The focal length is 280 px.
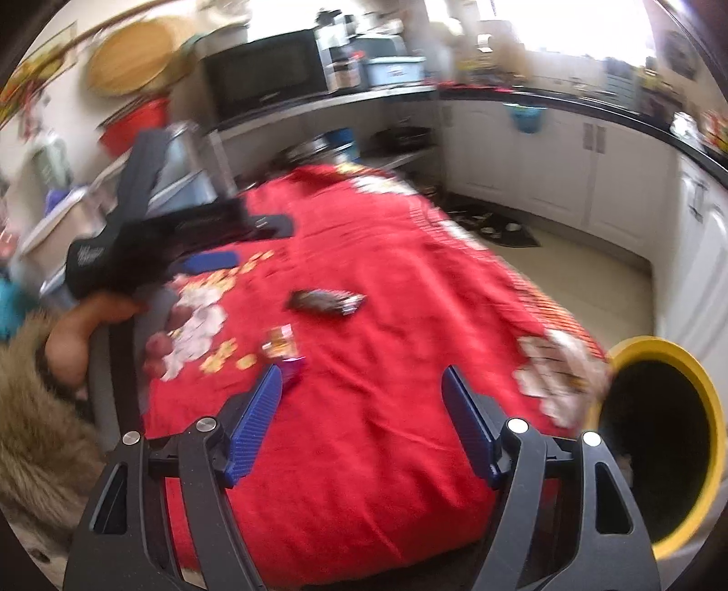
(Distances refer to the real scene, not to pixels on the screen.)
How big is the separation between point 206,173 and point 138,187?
83.7cm

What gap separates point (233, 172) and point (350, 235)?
1.019 metres

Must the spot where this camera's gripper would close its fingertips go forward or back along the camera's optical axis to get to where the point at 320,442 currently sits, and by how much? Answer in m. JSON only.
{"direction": "forward", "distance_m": 0.048}

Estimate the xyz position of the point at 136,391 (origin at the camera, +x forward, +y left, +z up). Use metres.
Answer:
(0.128, 0.144, -0.059)

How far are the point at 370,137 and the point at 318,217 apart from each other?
4.297 ft

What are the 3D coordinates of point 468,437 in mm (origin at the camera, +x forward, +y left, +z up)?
(82, -36, -47)

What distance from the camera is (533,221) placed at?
1.276 metres

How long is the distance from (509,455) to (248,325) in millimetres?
283

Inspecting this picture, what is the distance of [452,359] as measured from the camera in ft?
0.684

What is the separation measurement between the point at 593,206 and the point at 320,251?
1.361 meters

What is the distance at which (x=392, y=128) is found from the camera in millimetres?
1380

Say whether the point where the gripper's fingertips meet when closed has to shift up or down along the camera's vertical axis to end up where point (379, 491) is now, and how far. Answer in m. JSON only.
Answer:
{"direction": "down", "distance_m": 0.084}

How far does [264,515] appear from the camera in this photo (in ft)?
0.449

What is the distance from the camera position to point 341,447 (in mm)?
172

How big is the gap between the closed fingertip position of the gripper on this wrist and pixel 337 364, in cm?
10.4

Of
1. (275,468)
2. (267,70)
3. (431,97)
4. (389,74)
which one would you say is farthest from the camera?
(431,97)

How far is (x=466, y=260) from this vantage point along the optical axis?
0.993ft

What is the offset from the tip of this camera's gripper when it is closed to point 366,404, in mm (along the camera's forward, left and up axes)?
(66, -3, -41)

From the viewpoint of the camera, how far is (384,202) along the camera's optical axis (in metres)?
0.435

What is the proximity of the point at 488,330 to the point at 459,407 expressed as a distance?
0.513 feet

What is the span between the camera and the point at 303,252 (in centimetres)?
37.3

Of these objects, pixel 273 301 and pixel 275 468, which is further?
pixel 273 301

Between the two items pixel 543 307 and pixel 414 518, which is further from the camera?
pixel 543 307

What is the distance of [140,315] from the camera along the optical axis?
0.137 m

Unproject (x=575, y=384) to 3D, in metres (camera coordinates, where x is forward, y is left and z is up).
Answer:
(0.163, -0.167, -0.067)

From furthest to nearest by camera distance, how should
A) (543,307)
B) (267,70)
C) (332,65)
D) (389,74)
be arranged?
(389,74) → (332,65) → (267,70) → (543,307)

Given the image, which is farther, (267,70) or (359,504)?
(267,70)
